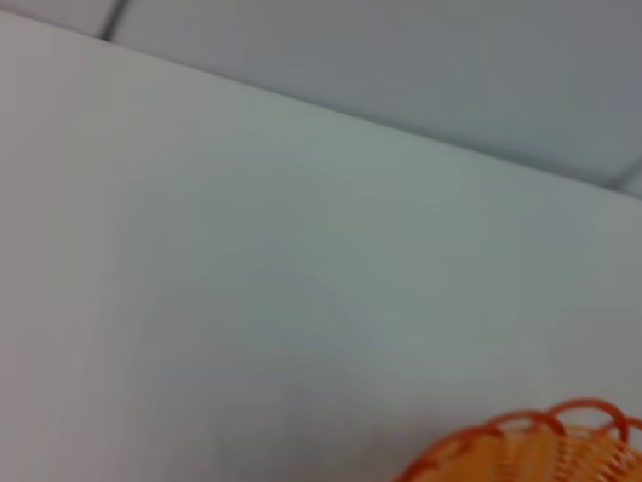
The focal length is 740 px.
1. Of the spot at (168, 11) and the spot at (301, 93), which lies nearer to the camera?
the spot at (168, 11)
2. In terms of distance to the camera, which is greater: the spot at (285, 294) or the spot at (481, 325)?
the spot at (481, 325)
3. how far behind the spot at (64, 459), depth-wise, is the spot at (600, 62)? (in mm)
approximately 218 mm
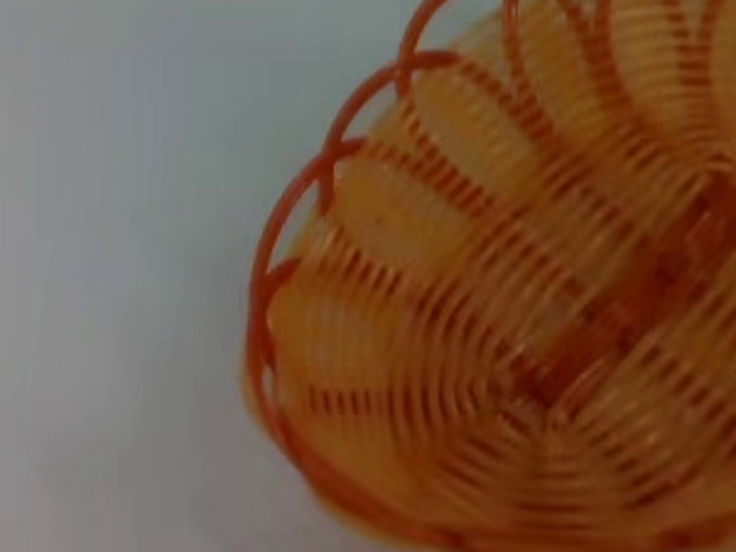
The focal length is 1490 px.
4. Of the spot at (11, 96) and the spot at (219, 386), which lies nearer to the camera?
the spot at (219, 386)
